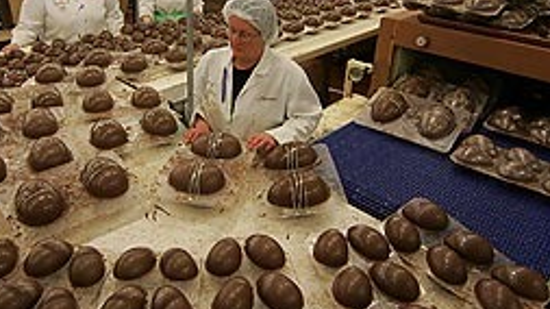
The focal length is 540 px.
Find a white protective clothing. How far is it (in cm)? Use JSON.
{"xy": [257, 99], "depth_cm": 182.5}
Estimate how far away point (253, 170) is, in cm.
135.4
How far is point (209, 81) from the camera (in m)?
1.917
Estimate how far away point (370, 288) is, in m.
1.012
